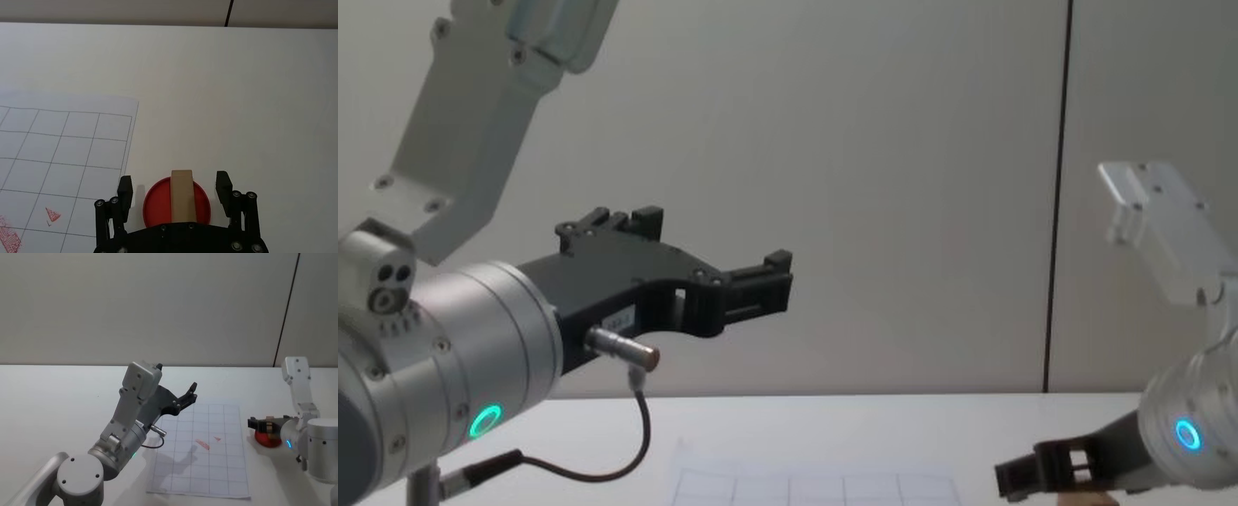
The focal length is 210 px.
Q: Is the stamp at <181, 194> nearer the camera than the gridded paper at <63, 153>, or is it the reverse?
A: the stamp
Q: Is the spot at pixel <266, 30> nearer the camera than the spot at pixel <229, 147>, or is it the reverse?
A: the spot at pixel <229, 147>
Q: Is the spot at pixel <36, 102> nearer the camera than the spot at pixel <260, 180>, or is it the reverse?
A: the spot at pixel <260, 180>
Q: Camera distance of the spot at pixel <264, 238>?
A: 20 centimeters
